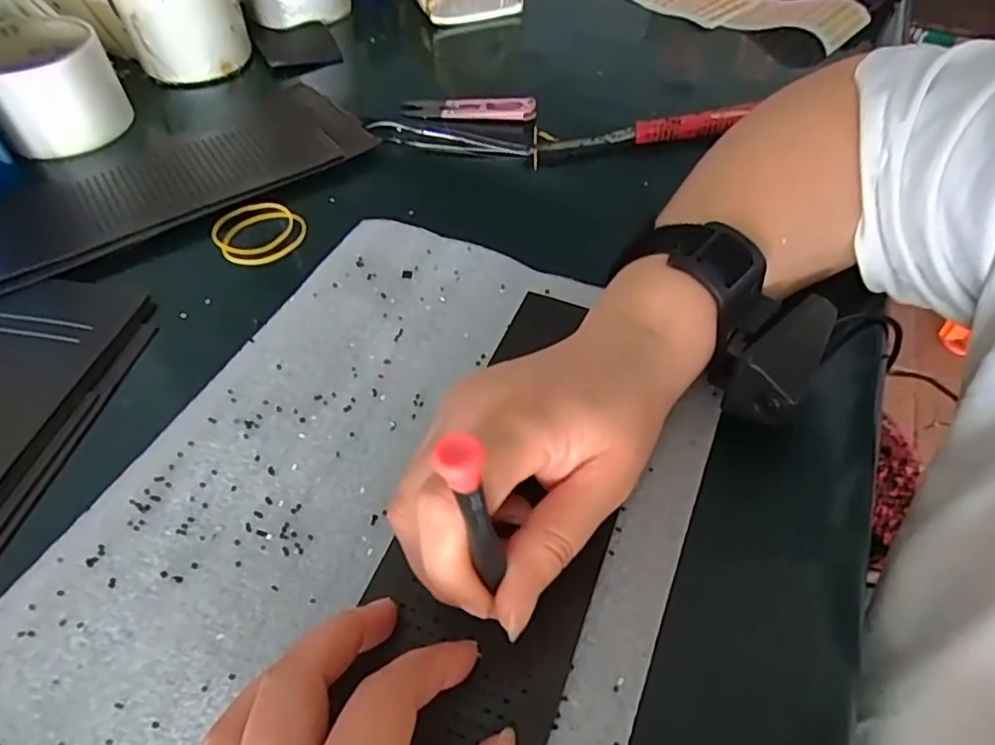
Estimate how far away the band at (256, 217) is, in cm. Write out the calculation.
Edge pixels: (210, 234), (306, 234)
True size ~ 6.0 cm
Apparent size = 306 - 210 = 96 px
Focal length ~ 610 px
Distance from the camera = focal length * true size / apparent size = 610 * 6.0 / 96 = 38.1 cm
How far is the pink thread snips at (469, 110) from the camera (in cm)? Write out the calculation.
Edge pixels: (401, 108), (536, 108)
True size ~ 10.1 cm
Apparent size = 536 - 401 = 135 px
Distance from the camera = focal length * true size / apparent size = 610 * 10.1 / 135 = 45.6 cm
